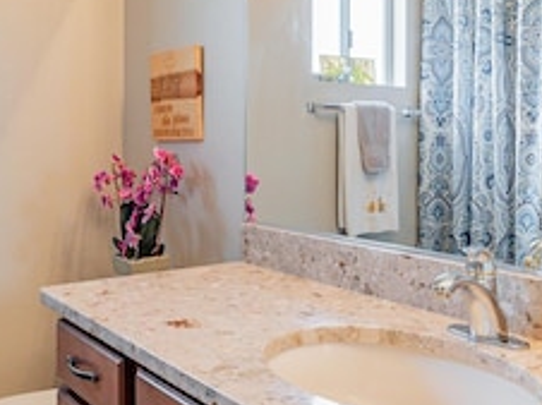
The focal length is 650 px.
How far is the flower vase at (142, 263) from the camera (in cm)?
200.2
